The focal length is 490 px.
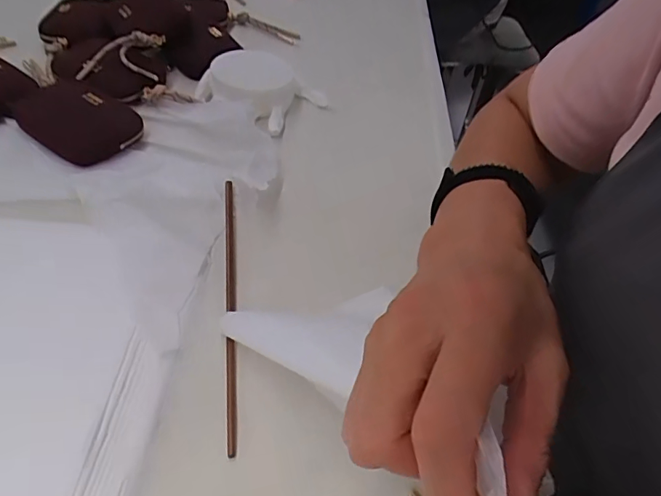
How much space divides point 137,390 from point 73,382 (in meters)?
0.19

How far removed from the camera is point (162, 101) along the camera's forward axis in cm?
54.2

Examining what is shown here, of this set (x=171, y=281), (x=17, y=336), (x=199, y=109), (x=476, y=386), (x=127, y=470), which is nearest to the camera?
(x=476, y=386)

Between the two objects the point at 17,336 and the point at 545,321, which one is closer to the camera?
the point at 545,321

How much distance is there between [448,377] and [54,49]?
2.260ft

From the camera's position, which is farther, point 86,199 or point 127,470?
point 86,199

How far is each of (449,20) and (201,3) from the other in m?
0.60

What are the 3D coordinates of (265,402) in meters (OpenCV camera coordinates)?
(-0.040, 0.095, 0.303)

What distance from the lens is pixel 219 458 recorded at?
0.973 ft

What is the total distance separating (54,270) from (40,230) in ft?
0.11

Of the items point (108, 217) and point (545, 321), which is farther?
point (108, 217)

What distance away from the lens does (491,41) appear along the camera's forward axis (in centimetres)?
128.6

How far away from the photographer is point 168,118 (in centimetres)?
53.4

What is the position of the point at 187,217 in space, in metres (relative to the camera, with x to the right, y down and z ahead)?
(-0.122, -0.026, 0.421)

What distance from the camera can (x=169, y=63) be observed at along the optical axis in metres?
0.62

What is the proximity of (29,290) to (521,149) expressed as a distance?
409 mm

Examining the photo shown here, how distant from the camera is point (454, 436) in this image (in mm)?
147

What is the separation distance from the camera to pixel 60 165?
449 mm

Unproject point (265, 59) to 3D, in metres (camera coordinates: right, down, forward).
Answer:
(-0.088, -0.253, 0.662)

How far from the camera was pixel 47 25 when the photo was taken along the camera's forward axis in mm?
621

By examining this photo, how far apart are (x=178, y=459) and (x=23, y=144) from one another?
0.35 meters

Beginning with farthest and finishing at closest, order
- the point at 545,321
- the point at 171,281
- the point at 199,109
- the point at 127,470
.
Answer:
1. the point at 199,109
2. the point at 171,281
3. the point at 127,470
4. the point at 545,321

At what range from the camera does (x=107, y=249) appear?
0.40m
